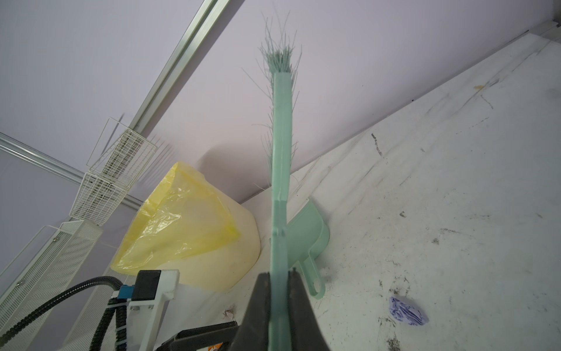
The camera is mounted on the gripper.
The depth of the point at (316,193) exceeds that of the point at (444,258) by 22.2 centimeters.
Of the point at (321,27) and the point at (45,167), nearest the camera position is the point at (321,27).
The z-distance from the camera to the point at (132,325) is 21.7 centimeters.
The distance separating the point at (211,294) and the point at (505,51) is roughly 82.3 centimeters.
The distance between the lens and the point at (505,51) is 34.2 centimeters.
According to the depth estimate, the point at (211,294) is 57.0 centimeters from the camera.
